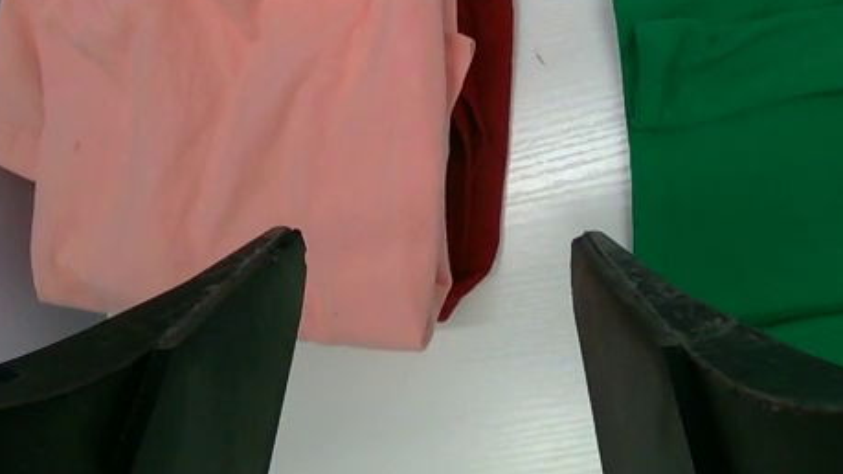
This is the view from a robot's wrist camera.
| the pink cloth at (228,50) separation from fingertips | 24.1 cm. |
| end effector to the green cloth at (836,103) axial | 13.6 cm. |
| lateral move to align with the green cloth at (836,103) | Right by 17.2 cm. |
